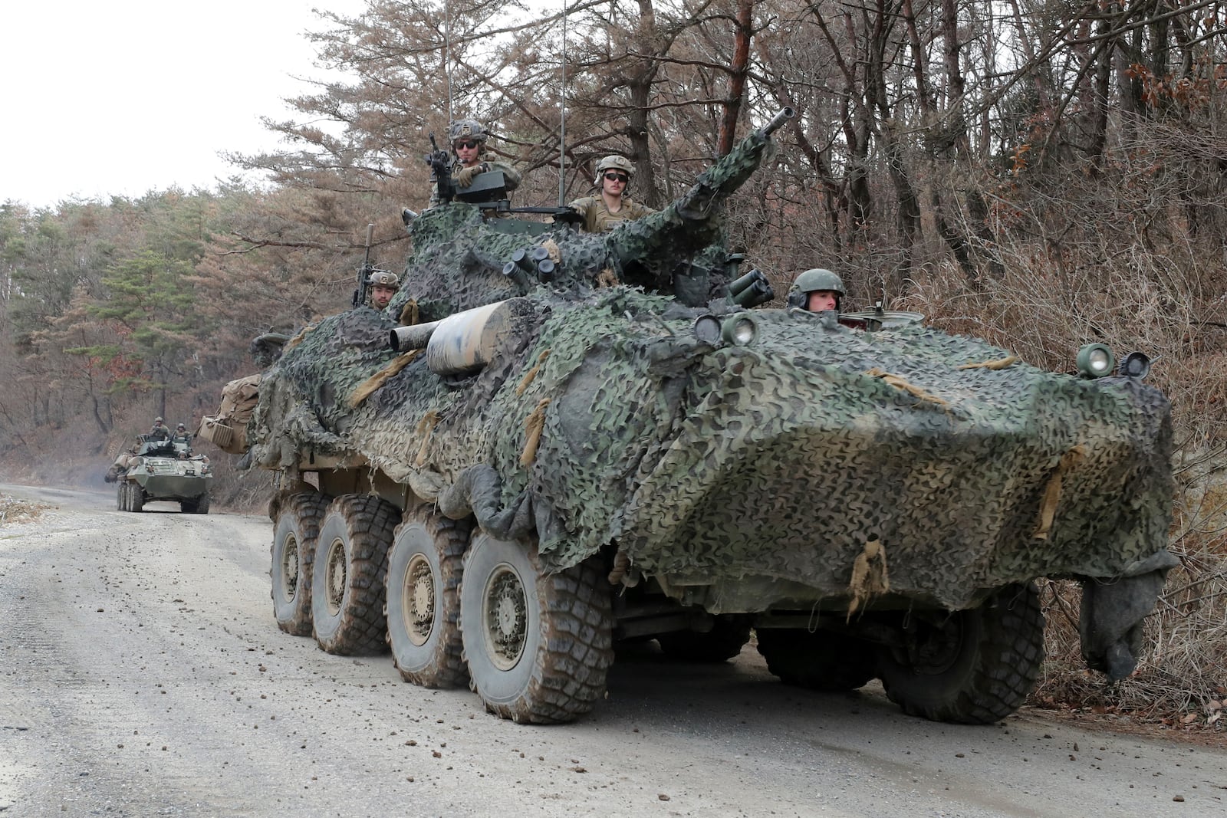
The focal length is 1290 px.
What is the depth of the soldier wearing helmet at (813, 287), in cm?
744.1
